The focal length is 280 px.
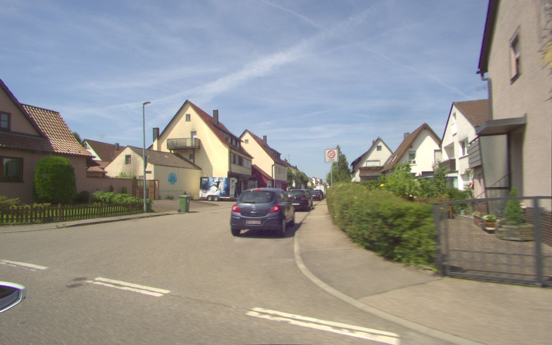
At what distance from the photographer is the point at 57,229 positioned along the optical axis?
10529 millimetres

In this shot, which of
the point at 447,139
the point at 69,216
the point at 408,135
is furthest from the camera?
the point at 408,135

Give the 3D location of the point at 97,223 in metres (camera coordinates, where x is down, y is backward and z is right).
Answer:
(1.91, -12.33, -7.82)

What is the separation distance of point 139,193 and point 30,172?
8693mm

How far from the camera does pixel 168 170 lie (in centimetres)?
2948

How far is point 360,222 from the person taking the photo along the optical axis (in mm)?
6078

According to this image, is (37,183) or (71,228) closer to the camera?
(71,228)

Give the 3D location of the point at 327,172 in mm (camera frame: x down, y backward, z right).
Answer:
(-697, -41284, 7433)

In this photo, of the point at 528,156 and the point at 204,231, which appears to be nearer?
the point at 528,156

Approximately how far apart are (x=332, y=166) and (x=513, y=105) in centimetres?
3628

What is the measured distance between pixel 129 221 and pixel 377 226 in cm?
1166

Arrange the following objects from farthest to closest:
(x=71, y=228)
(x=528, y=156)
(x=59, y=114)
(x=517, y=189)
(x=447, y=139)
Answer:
(x=447, y=139) → (x=59, y=114) → (x=71, y=228) → (x=517, y=189) → (x=528, y=156)

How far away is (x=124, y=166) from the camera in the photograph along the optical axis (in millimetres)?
28834

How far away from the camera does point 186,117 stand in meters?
35.9

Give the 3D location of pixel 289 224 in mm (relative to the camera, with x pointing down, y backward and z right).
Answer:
(1743, -11004, 516)

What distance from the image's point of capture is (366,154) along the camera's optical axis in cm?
4863

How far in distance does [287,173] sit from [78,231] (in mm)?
61630

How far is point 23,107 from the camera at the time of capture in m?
17.2

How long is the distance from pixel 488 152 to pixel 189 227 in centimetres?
1067

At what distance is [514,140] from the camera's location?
8613 millimetres

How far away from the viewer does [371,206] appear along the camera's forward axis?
532 centimetres

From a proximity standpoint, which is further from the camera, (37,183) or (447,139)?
(447,139)

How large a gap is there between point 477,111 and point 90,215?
87.0 ft
